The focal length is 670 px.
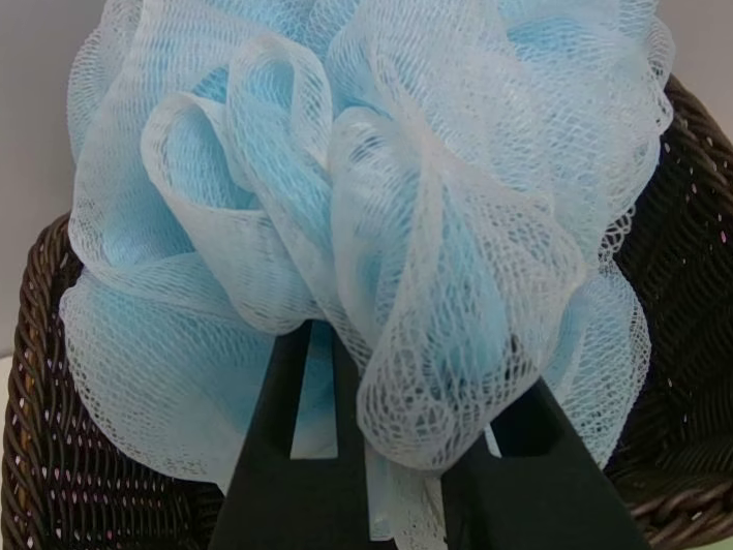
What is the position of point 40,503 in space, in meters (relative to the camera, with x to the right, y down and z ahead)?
(-0.124, 0.087, 0.245)

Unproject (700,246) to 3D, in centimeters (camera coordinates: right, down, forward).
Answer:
(13.0, -1.1, 26.5)

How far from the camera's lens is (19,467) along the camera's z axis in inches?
9.78

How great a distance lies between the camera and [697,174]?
260 millimetres

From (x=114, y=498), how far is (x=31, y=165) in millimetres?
154

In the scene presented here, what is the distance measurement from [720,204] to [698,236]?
0.020m

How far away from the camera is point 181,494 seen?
321mm

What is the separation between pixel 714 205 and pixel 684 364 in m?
0.074

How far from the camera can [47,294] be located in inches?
11.33

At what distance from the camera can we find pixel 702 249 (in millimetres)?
266

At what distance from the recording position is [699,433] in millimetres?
279

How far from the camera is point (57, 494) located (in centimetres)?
25.2

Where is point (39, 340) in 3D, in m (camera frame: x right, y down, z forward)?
(-0.139, 0.028, 0.275)

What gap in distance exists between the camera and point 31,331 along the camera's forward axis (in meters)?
0.281

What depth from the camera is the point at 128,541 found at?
0.277 m

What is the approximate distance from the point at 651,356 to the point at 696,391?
30mm

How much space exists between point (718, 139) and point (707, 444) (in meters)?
0.117
